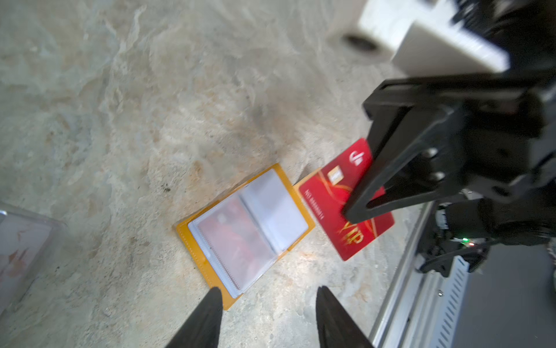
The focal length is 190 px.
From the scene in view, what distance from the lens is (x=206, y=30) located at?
31.8 centimetres

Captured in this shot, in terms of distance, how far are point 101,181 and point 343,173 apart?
24.8 cm

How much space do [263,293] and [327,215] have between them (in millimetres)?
151

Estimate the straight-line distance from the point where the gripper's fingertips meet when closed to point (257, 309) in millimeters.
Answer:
165

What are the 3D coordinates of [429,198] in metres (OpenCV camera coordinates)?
(0.116, 0.009, 0.139)

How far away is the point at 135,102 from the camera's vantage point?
0.812 feet

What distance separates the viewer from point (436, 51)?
10.1cm

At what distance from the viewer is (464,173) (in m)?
0.129

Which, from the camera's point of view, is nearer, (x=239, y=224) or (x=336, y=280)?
(x=239, y=224)

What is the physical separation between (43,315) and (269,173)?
25.9cm

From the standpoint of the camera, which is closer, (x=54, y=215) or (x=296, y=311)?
(x=54, y=215)

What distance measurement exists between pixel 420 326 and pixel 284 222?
27.1 centimetres

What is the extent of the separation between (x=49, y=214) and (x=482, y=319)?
661 mm

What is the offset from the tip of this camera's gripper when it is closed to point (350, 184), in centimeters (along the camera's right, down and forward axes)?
(6.1, -5.1, 4.6)

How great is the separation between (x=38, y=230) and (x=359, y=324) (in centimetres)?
38.0

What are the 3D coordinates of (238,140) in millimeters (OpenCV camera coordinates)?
(-43, -61, 284)

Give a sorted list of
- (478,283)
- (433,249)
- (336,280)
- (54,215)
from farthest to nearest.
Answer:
(478,283) → (433,249) → (336,280) → (54,215)

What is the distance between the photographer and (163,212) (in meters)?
0.226

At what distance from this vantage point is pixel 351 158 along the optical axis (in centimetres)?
13.4

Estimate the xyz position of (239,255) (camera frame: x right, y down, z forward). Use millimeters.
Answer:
(-33, 77, 230)

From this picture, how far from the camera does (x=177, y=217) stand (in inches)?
9.08

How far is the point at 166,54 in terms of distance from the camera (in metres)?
0.281

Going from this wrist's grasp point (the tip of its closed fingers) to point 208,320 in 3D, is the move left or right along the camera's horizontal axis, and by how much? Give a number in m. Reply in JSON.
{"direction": "left", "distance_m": 0.021}

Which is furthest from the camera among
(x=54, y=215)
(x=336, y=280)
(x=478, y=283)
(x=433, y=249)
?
(x=478, y=283)

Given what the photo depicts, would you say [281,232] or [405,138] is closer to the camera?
[405,138]

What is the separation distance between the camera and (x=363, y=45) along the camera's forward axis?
101 mm

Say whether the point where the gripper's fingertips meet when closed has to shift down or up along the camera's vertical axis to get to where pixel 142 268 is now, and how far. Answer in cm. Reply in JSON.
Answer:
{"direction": "down", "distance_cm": 3.0}
